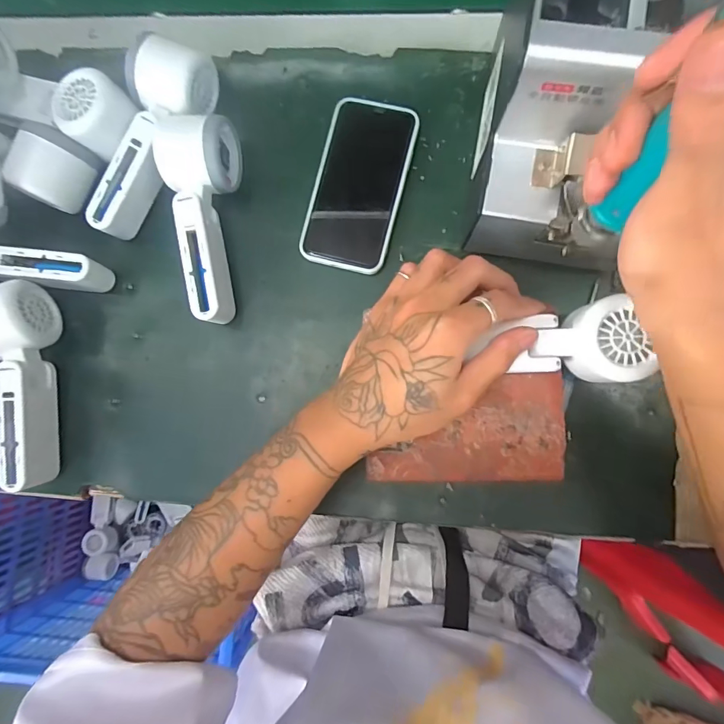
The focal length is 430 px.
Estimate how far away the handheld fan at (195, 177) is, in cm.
35.0
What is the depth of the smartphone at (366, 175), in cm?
36.6
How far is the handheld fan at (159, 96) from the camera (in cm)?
35.9
